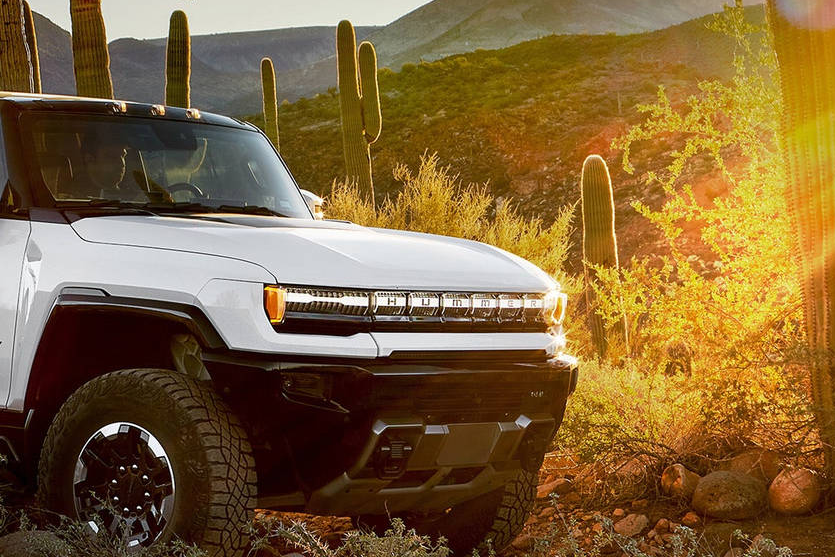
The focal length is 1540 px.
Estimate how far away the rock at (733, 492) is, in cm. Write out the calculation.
Edge pixels: (692, 495), (765, 495)
Real size ≈ 35.1 cm
Size in the image = 765 − 692 = 73 px
Distance from the camera = focal length × real size ÷ size in the image = 1540 × 35.1 ÷ 73 = 740.5 cm
